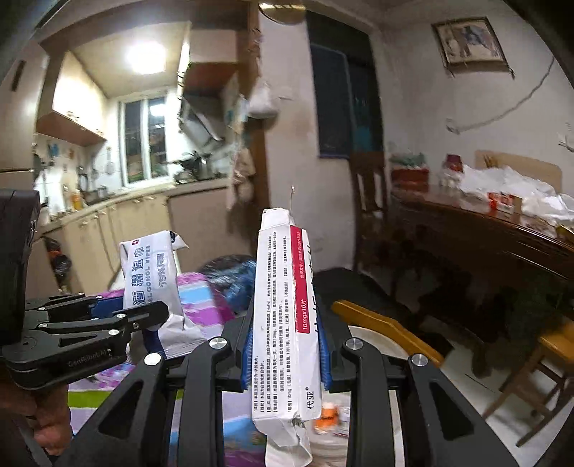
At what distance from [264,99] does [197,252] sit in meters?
1.037

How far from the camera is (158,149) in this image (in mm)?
2672

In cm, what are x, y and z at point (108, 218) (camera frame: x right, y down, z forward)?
(-195.2, -29.1, 182.7)

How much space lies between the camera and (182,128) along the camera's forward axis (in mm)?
2611

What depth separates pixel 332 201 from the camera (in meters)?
1.456

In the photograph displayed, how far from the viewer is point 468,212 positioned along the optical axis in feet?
1.414

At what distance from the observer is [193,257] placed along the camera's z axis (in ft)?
4.575

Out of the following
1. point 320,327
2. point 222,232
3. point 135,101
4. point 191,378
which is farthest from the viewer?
point 135,101

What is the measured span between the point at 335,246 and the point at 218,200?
87.2 cm

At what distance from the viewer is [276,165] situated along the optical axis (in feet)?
3.910

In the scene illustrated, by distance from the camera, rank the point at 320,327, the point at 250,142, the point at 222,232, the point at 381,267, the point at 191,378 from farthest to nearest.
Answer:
the point at 381,267
the point at 222,232
the point at 250,142
the point at 320,327
the point at 191,378

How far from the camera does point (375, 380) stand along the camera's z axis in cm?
6.1

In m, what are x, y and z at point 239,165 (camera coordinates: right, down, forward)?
(-0.269, -0.454, 1.186)

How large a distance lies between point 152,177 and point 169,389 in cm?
349.5

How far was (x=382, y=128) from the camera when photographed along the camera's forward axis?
66.29 inches

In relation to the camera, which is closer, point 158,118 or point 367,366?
point 367,366

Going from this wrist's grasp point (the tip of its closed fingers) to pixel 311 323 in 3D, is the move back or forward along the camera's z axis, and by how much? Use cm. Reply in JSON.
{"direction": "back", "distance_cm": 3.4}

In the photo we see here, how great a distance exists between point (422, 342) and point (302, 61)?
1559mm

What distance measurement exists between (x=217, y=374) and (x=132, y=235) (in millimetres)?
3079

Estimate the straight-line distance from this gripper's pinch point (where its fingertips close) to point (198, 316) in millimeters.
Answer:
442

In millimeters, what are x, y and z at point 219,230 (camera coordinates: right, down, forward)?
(-450, -101, 1432)

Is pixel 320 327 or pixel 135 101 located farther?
pixel 135 101

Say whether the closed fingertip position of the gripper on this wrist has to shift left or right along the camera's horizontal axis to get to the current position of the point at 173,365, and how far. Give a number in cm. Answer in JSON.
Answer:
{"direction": "left", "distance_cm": 4.7}

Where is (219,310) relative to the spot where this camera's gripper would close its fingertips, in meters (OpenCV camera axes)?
(-0.169, 0.126, 0.391)

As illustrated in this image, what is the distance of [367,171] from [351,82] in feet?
2.585

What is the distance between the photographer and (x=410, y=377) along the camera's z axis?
61mm

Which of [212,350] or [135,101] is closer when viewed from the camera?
[212,350]
